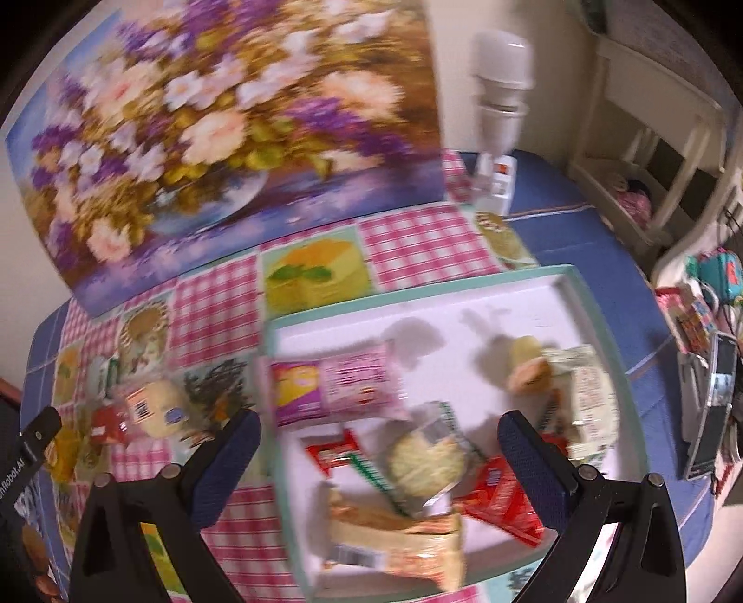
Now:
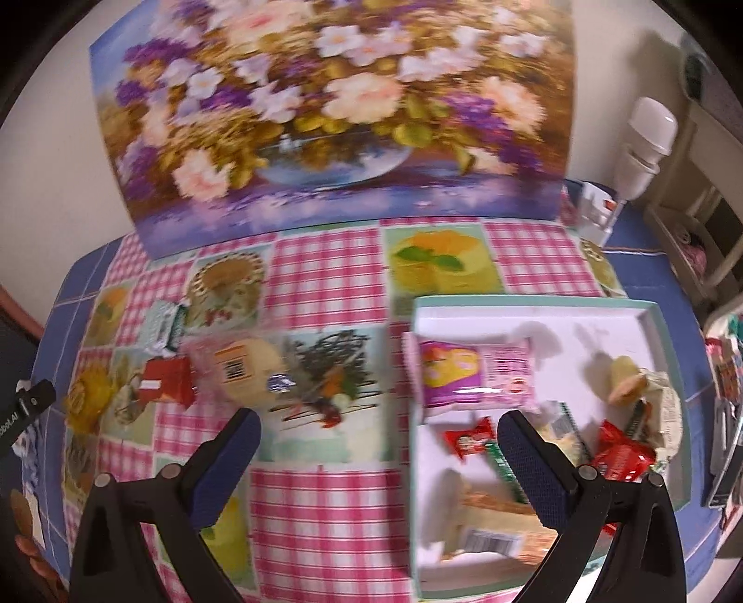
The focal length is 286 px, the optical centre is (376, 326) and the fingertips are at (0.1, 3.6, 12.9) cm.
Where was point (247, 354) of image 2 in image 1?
[148, 395]
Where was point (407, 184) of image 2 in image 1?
[275, 205]
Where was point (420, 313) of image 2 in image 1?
[278, 334]
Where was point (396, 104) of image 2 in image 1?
[243, 133]
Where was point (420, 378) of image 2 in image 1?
[271, 399]
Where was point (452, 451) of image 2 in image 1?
[317, 465]
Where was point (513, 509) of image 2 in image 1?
[375, 522]
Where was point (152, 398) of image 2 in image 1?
[102, 442]
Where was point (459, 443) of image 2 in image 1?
[318, 458]
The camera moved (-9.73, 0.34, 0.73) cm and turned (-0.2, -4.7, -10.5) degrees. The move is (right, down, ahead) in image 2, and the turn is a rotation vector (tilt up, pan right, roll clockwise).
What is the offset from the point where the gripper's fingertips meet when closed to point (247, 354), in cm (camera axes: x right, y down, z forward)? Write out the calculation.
In image 1: (148, 395)
Lens distortion: too large to triangulate
Depth by eye ≈ 19.7 cm
Right of the camera ≈ -9.6 cm
Down from the camera ≈ 2.1 cm
Offset = (right, down, depth) - fingertips = (-9.6, 2.1, 19.7) - (0.1, 3.6, 12.9) = (-9.7, -1.5, 6.8) cm
Would closing now pinch that exact spot? no
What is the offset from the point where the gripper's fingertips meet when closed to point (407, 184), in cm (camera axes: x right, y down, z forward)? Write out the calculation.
In image 1: (275, 205)
Lens distortion: too large to triangulate
Depth by eye ≈ 28.1 cm
Right of the camera ≈ 3.4 cm
Down from the camera ≈ -15.4 cm
Offset = (right, down, depth) - fingertips = (3.4, -15.4, 28.1) - (0.1, 3.6, 12.9) = (3.3, -19.0, 15.2) cm
Would closing now pinch that exact spot? no
